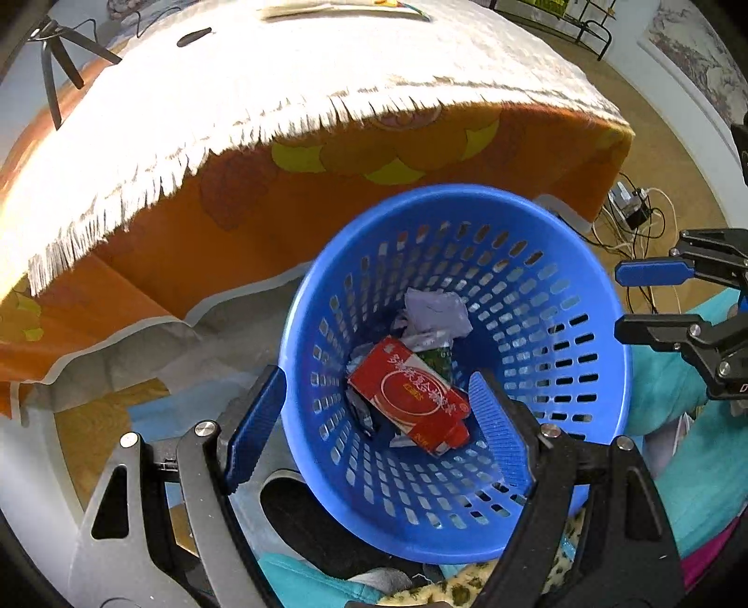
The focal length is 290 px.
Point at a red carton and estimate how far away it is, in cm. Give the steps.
Pixel: (409, 395)
Opposite edges: (394, 425), (437, 373)
Size in pixels = sqrt((437 - 394)^2 + (425 - 373)^2) = 67 px
True size ≈ 7.7 cm
Depth = focal length * true size / size in pixels = 290 * 7.7 / 67 = 33.3 cm
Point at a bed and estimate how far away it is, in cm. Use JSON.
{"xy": [280, 84], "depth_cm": 13.4}
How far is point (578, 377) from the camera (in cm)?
20.0
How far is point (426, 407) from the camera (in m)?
0.306
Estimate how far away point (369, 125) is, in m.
0.140
